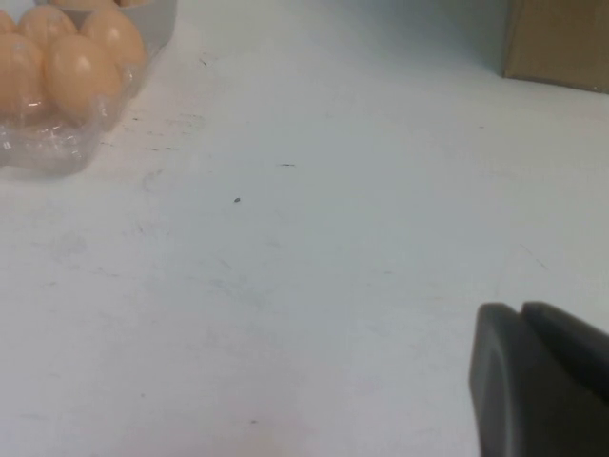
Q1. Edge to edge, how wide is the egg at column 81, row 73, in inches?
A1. 1.8 inches

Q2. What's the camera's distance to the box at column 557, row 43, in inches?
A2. 16.6 inches

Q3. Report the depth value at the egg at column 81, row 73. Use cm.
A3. 36.9 centimeters

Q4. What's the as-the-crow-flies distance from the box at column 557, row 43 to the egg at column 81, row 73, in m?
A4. 0.333 meters

